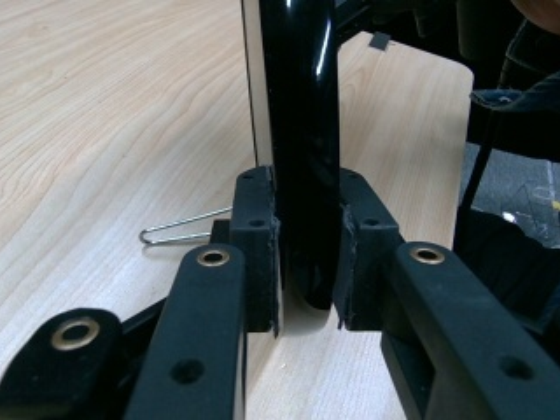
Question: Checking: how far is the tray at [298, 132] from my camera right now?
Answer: 8.2 centimeters

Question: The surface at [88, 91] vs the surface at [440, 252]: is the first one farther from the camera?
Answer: Yes

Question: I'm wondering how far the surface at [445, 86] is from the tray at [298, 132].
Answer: 38.7 centimeters

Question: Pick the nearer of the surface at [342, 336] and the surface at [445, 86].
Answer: The surface at [342, 336]

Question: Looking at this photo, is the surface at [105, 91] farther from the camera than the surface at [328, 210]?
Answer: Yes

